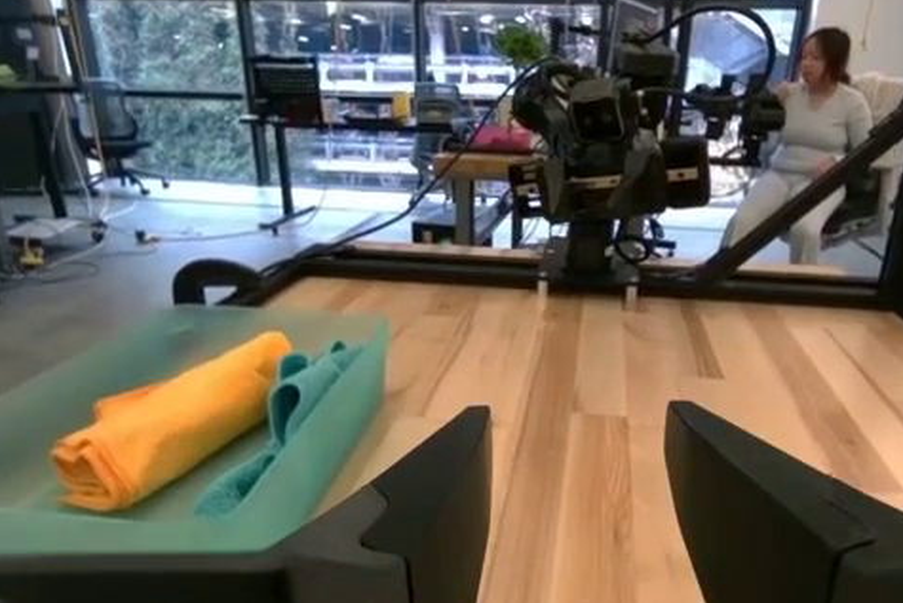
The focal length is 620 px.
Please estimate the fingertips' distance from the basket located at (19, 457). In metres, please. Leave out the unit. Answer: 0.425
